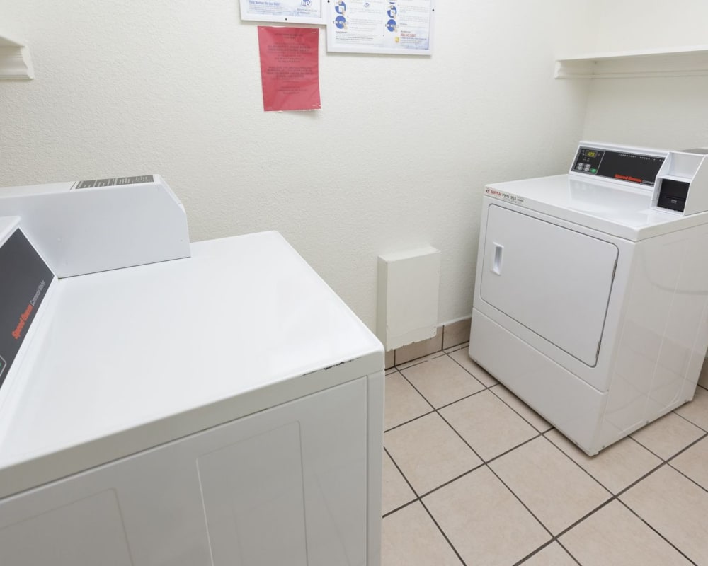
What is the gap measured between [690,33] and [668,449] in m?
1.66

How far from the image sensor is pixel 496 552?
4.36 feet

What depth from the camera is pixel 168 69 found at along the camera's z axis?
1358 millimetres

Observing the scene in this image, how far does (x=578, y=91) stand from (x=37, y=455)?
250 cm

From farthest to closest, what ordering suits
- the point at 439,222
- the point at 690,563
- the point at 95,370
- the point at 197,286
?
the point at 439,222 → the point at 690,563 → the point at 197,286 → the point at 95,370

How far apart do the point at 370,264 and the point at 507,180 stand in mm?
809

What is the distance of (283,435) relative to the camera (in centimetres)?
73

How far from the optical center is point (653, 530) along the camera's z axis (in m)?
1.37

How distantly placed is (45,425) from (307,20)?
1415 millimetres

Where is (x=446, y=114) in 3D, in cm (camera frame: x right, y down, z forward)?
(39, -71, 187)

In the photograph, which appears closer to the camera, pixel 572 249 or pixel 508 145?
pixel 572 249

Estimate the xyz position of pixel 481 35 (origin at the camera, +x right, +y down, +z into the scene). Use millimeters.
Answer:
(527, -1023, 1831)

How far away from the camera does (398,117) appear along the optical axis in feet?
5.82

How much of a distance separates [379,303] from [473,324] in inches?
18.7

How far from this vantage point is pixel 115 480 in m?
0.62

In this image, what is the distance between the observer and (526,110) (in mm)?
2059

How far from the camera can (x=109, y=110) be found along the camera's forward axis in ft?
4.36

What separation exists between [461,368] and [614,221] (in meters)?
1.04

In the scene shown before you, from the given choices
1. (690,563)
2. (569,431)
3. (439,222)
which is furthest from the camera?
(439,222)

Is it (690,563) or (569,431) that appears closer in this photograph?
(690,563)

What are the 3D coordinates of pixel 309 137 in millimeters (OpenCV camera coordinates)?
(-163, -535, 1634)

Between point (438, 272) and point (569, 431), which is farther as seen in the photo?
point (438, 272)

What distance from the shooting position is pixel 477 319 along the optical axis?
6.86ft
